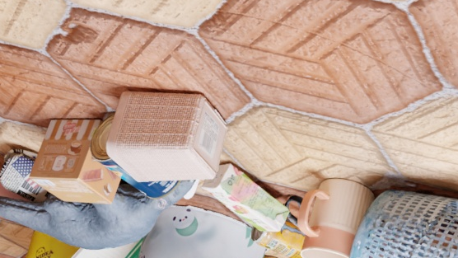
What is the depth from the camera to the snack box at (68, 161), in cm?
105.7
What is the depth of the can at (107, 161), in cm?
101.1
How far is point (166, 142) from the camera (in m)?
0.872
